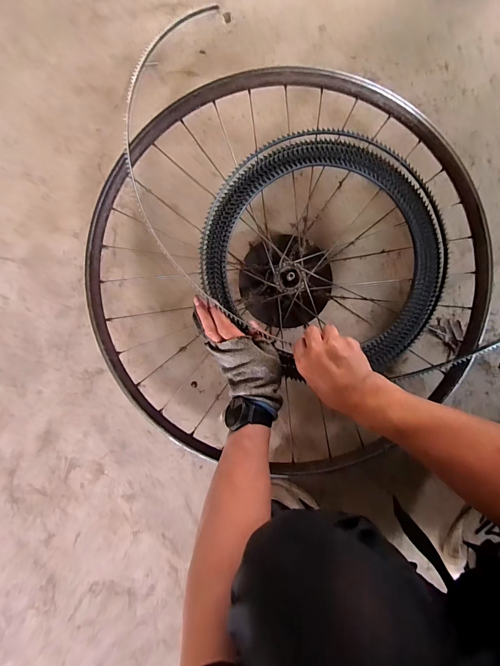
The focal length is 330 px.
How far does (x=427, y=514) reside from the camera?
2.003 ft

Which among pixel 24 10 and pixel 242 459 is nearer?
pixel 242 459

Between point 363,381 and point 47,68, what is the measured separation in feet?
2.480

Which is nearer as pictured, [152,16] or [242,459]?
[242,459]

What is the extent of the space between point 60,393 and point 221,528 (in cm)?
41.4

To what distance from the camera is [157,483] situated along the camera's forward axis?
2.021 ft

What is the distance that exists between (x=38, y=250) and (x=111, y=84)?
12.87 inches

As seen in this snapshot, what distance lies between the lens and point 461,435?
32.4cm

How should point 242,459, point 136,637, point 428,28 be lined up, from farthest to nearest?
point 136,637, point 428,28, point 242,459

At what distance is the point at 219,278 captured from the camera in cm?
49.4

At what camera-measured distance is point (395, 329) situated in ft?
1.665

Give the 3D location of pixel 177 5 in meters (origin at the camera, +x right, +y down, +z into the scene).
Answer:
(-0.126, -0.573, 0.565)

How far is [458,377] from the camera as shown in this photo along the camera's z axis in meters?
0.515

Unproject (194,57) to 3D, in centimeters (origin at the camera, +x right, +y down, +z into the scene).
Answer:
(-9.7, -48.6, 57.0)

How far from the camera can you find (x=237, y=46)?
0.571m

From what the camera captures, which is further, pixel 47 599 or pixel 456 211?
pixel 47 599

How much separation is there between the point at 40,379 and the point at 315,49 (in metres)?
0.773

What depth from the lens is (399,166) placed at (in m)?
0.491

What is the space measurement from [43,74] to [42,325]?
0.452 meters

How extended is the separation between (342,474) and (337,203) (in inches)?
19.40

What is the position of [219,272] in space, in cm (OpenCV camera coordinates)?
(-4.6, -9.2, 49.3)

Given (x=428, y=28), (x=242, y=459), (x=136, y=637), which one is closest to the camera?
(x=242, y=459)

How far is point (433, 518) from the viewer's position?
60.4 centimetres
